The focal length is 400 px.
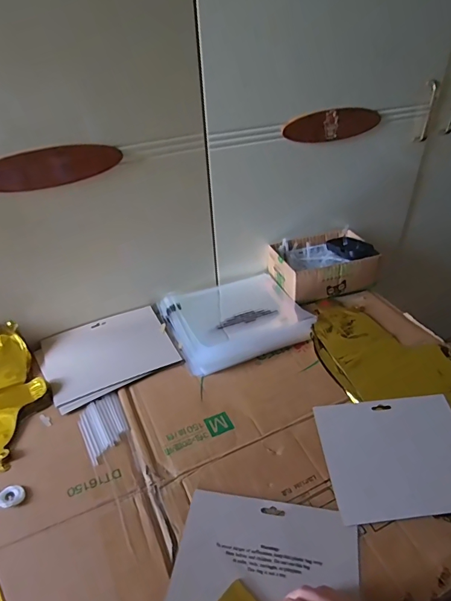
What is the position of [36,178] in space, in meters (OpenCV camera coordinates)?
(-0.257, -0.163, 0.590)

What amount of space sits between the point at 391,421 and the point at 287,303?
30.7 centimetres

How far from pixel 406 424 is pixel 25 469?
51.3cm

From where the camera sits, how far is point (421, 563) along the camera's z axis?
39.7cm

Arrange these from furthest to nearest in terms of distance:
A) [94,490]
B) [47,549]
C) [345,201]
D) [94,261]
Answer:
[345,201]
[94,261]
[94,490]
[47,549]

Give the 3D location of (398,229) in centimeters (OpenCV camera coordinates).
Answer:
(40.6, -16.3, 93.6)

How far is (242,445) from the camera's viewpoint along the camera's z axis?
0.52m

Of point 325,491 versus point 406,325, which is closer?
point 325,491

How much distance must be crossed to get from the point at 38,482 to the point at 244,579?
279 millimetres

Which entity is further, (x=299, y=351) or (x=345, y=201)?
(x=345, y=201)

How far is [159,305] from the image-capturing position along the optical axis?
0.76 metres

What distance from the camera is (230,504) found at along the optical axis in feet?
1.50

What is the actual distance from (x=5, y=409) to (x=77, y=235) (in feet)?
0.96

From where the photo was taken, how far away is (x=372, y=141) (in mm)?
836

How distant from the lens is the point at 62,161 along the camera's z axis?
23.36 inches

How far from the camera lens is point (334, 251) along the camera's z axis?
823mm

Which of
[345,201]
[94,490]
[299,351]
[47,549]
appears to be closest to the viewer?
[47,549]

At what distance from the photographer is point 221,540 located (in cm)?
42.6

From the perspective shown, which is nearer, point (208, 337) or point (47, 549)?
point (47, 549)

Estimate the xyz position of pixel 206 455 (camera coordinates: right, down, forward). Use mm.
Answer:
(-25, 203, 509)

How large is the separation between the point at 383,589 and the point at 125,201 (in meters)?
0.67

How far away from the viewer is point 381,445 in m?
0.52

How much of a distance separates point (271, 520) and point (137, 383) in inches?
11.47
